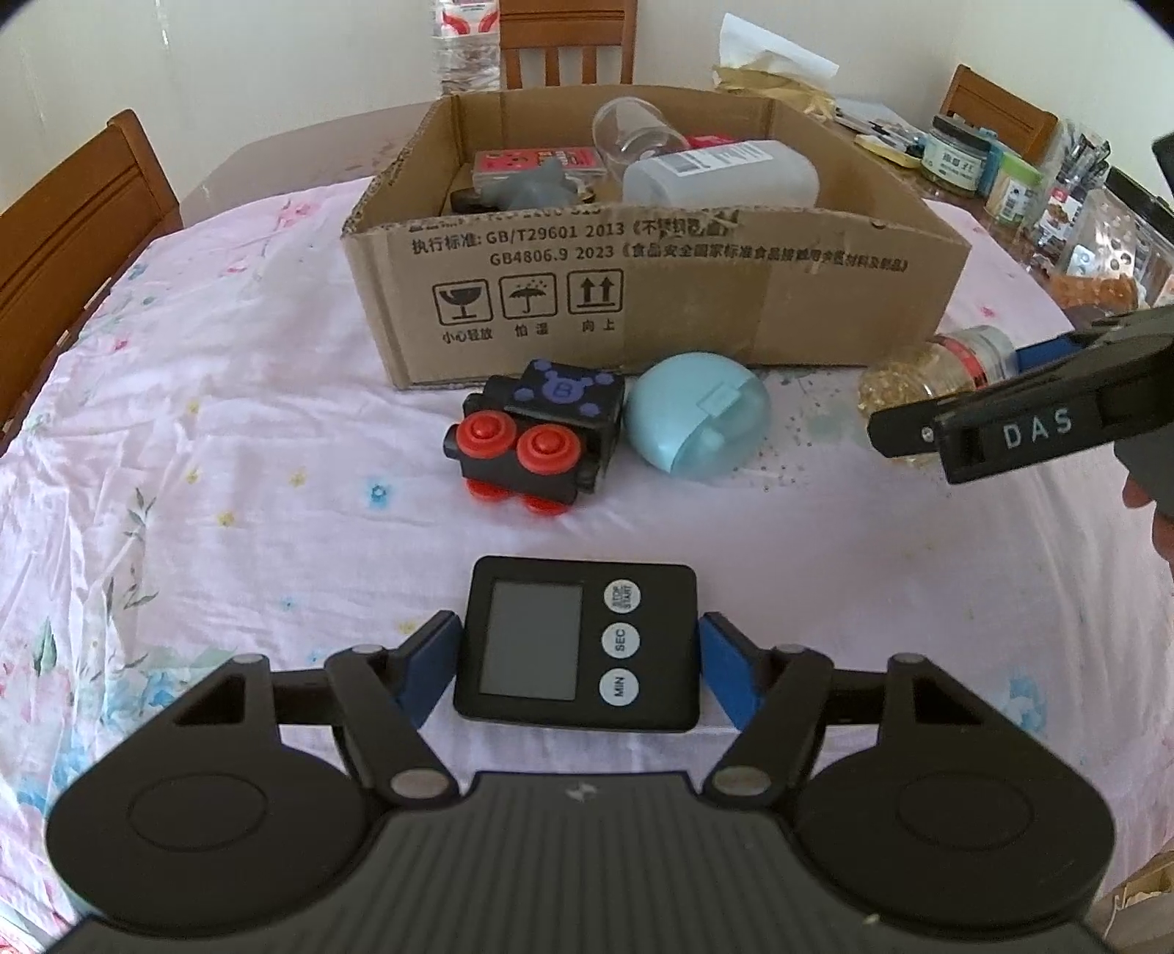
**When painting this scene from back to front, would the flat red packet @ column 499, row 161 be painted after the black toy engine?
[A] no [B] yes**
[A]

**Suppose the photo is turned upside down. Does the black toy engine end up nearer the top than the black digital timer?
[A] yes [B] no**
[B]

